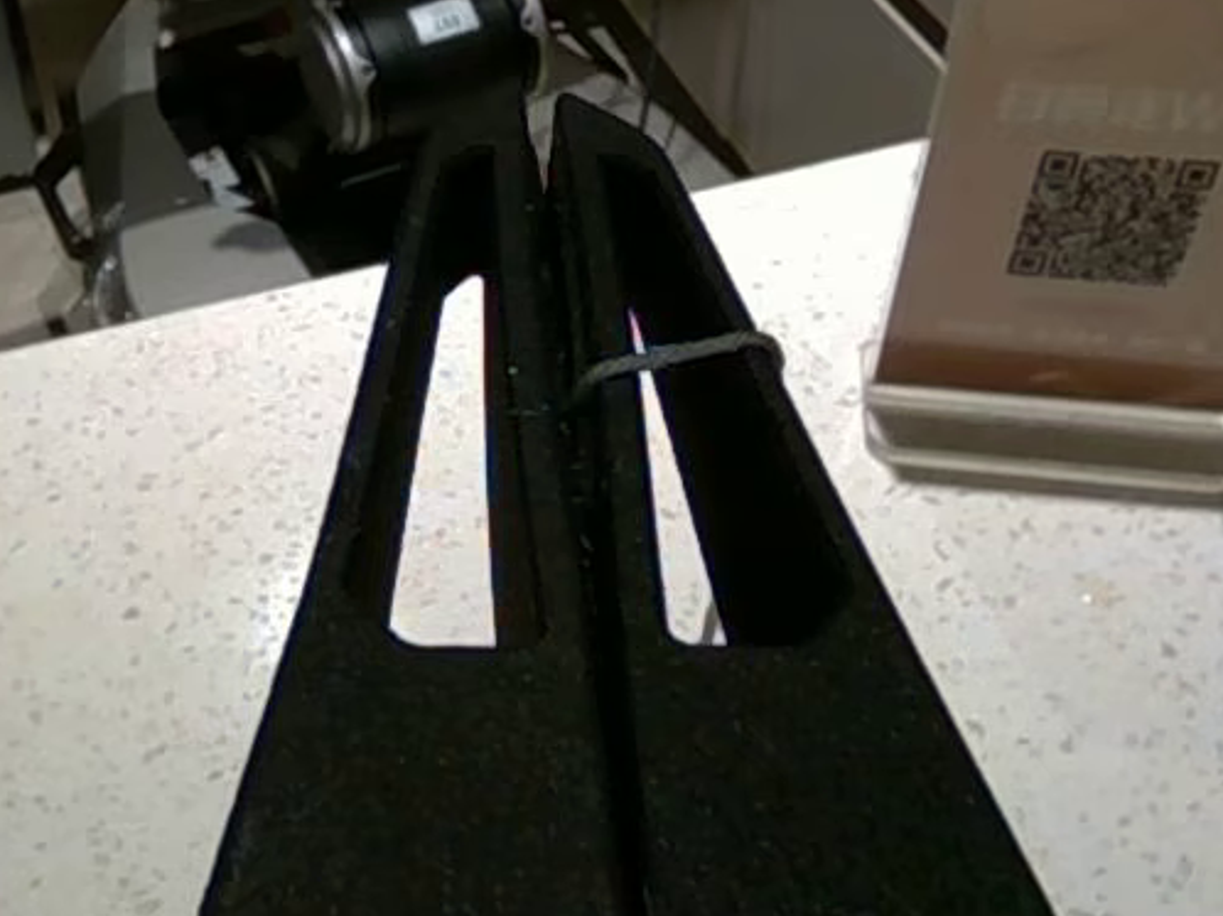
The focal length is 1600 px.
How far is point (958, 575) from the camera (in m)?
0.422
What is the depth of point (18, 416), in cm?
47.1
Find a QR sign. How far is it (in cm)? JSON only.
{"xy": [1116, 209], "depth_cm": 40.9}
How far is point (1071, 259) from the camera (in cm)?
42.3
